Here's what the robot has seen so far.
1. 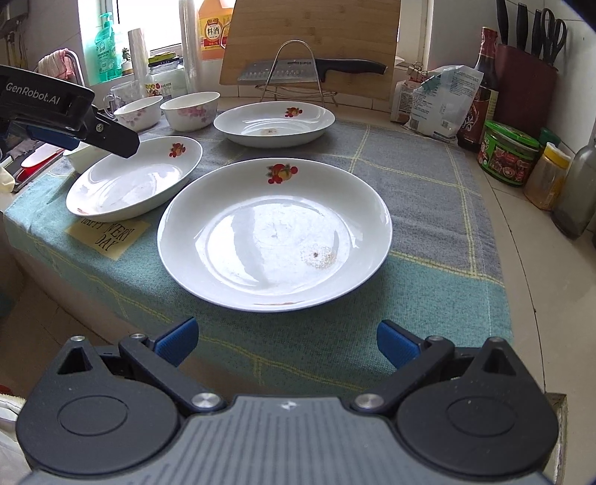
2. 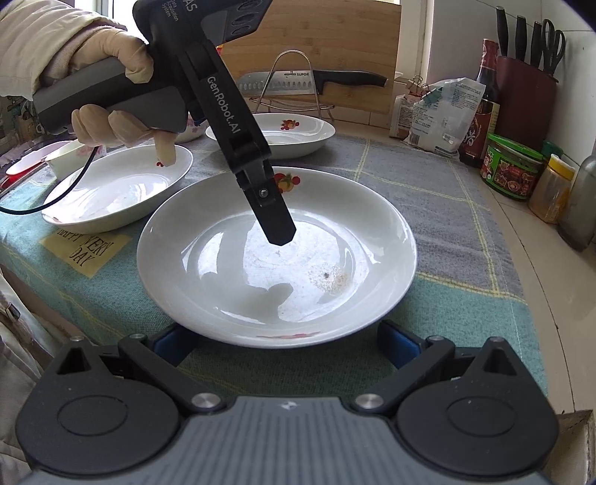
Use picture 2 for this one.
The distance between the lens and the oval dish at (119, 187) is 28.0 cm.
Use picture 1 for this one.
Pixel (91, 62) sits 64.3 cm from the camera.
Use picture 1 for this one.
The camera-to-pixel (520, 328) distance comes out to 16.4 cm.
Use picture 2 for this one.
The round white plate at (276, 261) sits 19.2 cm from the camera.
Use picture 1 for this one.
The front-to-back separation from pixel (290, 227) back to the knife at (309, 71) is 19.8 cm.
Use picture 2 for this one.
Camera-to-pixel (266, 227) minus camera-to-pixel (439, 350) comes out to 8.1 cm.
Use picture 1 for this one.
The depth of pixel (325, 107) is 52.8 cm.
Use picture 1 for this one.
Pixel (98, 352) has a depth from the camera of 7.3 cm.
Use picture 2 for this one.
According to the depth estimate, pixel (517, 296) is 16.9 cm from the camera.
